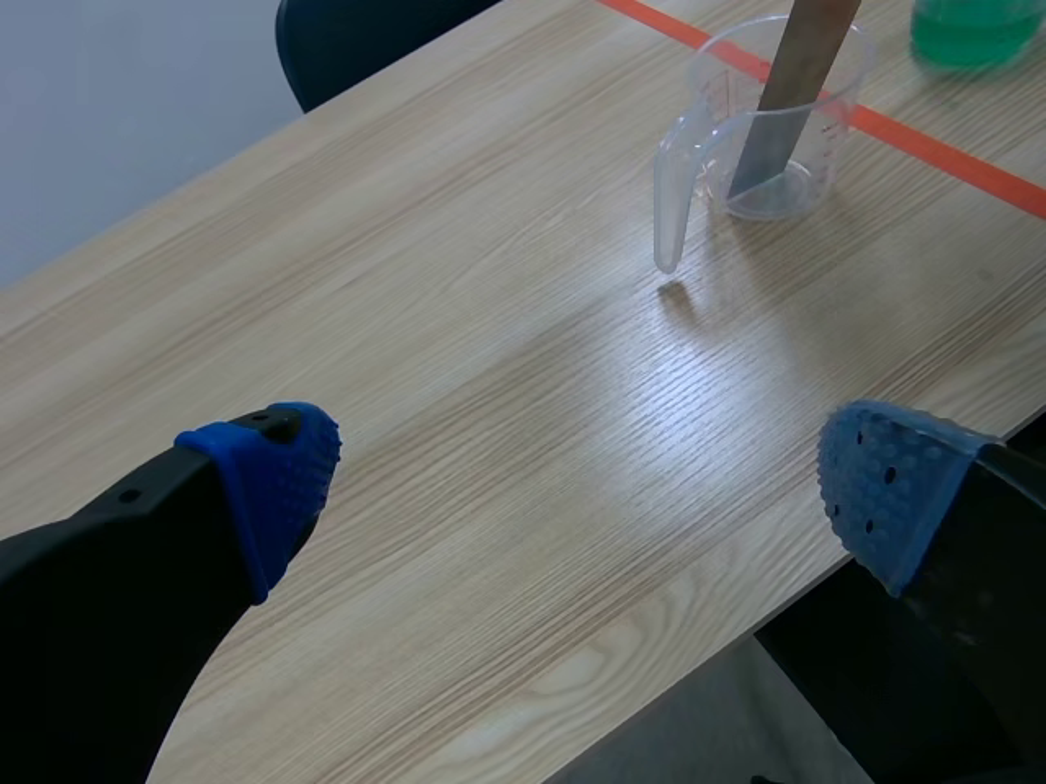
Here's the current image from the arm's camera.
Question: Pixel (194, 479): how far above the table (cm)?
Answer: 23.7

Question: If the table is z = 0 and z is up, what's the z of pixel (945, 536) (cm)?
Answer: 20.8

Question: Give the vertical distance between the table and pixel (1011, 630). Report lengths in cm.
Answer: 20.8

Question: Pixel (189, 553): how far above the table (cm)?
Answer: 23.2

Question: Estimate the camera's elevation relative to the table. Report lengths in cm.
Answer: 29.9

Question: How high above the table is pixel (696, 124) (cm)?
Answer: 7.9

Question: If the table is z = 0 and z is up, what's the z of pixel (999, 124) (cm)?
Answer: 0.0

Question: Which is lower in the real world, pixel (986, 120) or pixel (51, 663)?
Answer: pixel (986, 120)

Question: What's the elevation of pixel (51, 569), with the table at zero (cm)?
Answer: 25.1

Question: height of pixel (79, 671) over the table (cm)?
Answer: 24.1

